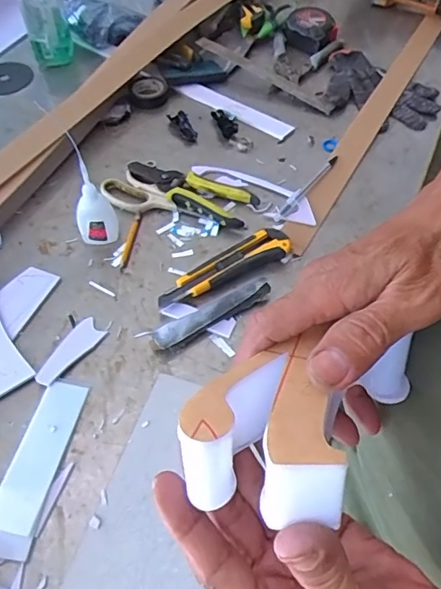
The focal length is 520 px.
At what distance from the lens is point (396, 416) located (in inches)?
11.55

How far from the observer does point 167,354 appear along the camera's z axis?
1.719ft

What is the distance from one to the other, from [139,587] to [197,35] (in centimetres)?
76.9

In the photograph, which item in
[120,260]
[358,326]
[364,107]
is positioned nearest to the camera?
[358,326]

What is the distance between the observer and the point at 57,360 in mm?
515

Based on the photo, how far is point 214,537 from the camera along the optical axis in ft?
0.796

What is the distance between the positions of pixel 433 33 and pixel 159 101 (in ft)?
1.777

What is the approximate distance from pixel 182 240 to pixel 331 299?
0.390 meters

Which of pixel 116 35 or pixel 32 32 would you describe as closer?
pixel 32 32

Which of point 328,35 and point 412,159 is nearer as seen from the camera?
point 412,159

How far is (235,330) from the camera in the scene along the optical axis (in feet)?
1.774

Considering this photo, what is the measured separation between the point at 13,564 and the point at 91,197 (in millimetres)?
347

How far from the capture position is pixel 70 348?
52.5 centimetres

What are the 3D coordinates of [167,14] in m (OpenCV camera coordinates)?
(-0.088, -0.460, 0.822)

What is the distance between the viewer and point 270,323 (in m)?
0.251

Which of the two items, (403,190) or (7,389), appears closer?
(7,389)

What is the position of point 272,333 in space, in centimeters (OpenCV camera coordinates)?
(2.5, 1.8, 25.1)

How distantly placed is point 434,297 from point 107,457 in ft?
1.105

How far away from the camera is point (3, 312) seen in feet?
1.808

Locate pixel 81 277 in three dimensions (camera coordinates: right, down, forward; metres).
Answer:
(-0.155, -0.020, 0.580)

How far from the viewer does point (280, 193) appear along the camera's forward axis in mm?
655

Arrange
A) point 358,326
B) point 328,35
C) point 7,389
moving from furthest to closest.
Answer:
point 328,35 > point 7,389 > point 358,326

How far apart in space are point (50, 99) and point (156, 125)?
18.2 centimetres
